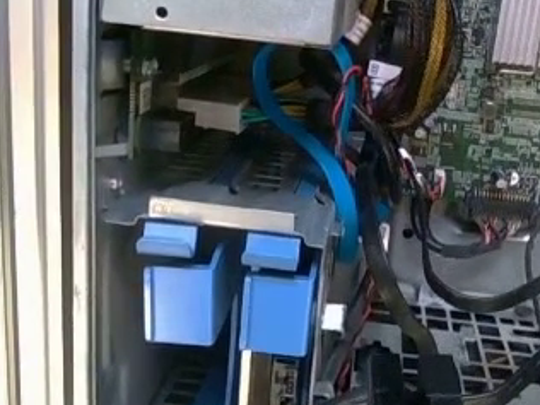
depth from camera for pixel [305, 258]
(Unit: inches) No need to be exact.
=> Depth: 8 in.
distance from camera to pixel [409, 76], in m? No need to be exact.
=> Looks like 0.24 m.
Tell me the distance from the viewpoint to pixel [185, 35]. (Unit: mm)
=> 222 mm, roughly.
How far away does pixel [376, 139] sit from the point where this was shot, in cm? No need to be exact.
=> The depth is 25 cm.
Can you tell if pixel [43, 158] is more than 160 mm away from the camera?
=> yep
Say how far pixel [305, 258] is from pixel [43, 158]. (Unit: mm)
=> I'd say 218 mm.
